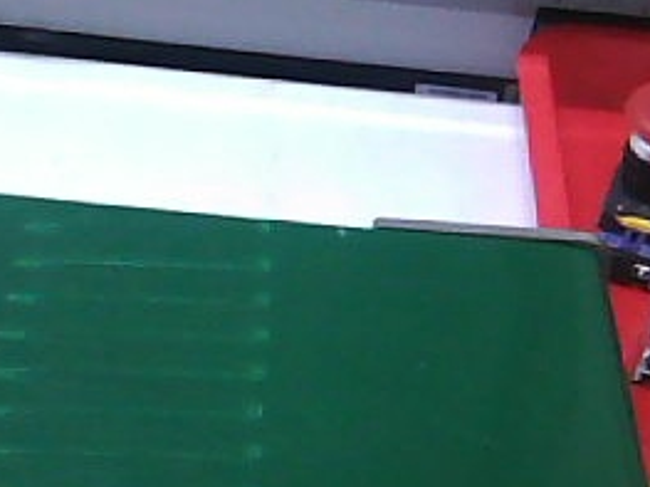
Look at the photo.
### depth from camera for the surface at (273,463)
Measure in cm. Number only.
33.0

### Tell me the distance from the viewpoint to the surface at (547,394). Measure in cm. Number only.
35.9

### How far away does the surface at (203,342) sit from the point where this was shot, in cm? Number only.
35.8

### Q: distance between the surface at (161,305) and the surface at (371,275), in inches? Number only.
2.7

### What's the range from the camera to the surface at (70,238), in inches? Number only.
15.0

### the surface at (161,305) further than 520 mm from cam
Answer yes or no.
no

